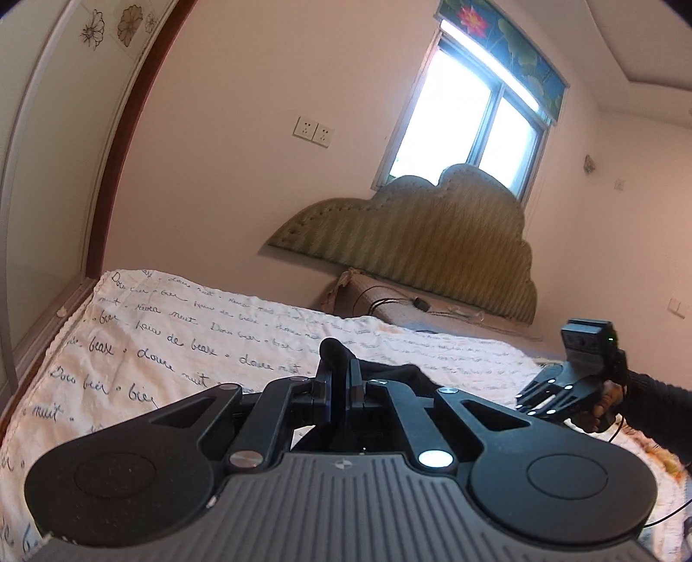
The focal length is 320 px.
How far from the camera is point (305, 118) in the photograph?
1.225m

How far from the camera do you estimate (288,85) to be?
1.141 meters

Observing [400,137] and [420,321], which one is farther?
[400,137]

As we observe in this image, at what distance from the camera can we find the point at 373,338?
68.0 cm

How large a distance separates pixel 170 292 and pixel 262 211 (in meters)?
0.894

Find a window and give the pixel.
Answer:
[467, 126]

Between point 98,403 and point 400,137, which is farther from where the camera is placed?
point 400,137

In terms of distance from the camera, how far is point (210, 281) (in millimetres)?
1335

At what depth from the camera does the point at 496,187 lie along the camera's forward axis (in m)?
1.679

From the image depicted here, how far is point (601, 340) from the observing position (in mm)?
291

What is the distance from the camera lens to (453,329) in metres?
1.241

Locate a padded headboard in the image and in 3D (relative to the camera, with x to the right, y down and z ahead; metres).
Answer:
(414, 241), at (0.366, -0.252, 1.591)

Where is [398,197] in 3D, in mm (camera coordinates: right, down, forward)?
(268, -448, 1477)

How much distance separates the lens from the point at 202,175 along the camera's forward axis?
1165 millimetres

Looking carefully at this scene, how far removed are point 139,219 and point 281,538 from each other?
4.632ft

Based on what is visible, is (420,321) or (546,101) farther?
(546,101)

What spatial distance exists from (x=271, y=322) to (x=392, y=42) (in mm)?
1452

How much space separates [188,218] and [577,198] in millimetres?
2748

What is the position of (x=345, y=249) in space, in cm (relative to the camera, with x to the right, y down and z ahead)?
(1.4, -19.4, 147.0)

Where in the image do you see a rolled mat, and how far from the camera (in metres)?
[389, 302], 1.227 metres
